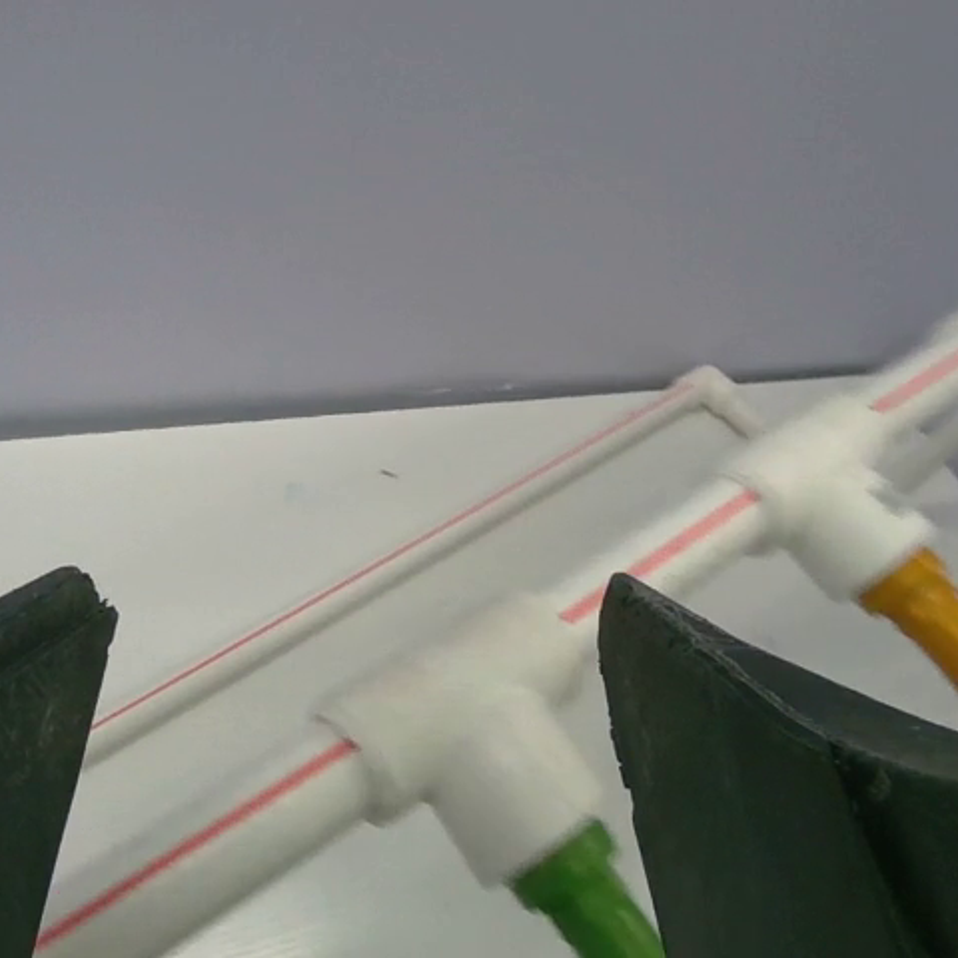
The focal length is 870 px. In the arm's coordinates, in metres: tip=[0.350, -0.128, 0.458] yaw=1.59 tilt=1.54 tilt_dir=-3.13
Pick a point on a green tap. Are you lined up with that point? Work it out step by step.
Green tap: at (587, 899)
Where the gripper would land if lowered vertically: (308, 741)
Offset right in the picture: about 0.067 m
Offset up in the picture: about -0.031 m
Picture right, in the arm's axes = (cos(yaw), sin(yaw)) = (cos(1.59), sin(1.59)) = (-0.019, 1.000)
Picture up, in the arm's axes = (-sin(yaw), cos(yaw)) = (-1.000, -0.019)
Move = offset right * picture right + offset up * picture up = 0.067 * (-0.019, 1.000) + (-0.031) * (-1.000, -0.019) = (0.030, 0.068) m
Target = tip + move = (0.350, -0.128) + (0.030, 0.068) = (0.380, -0.060) m
Distance to move = sqrt(0.030^2 + 0.068^2) = 0.074 m
Lined up (within 0.02 m)? 0.074 >= 0.02, so no
